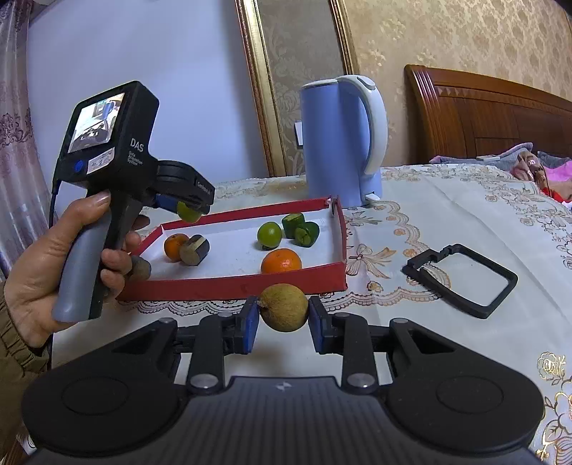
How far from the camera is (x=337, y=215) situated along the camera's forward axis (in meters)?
0.388

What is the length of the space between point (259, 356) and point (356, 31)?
1164 millimetres

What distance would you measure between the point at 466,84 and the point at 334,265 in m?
1.204

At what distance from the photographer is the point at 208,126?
1.013m

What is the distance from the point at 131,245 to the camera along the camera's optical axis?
0.681 feet

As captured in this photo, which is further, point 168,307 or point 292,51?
point 292,51

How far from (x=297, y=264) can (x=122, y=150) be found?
8.00 inches

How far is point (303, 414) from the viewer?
4.6 centimetres

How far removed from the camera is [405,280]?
0.858 ft

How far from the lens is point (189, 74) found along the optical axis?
0.915 metres

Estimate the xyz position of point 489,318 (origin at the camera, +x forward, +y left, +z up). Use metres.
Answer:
(0.180, -0.187, -0.072)

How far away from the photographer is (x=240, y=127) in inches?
40.17

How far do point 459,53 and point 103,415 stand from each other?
1.490m

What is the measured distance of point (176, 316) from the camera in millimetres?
275

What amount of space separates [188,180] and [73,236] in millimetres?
108

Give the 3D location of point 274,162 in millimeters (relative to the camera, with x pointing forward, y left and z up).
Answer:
(984, 32, 287)

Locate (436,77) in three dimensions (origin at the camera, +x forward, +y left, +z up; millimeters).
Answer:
(840, -648, 683)

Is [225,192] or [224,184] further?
[224,184]

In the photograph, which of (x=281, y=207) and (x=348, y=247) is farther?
(x=281, y=207)

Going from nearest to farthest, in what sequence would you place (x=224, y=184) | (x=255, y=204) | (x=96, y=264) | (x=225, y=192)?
1. (x=96, y=264)
2. (x=255, y=204)
3. (x=225, y=192)
4. (x=224, y=184)

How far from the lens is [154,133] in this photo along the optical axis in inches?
39.73

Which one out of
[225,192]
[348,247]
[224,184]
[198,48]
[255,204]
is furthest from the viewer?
[198,48]

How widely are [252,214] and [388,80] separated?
0.908 m
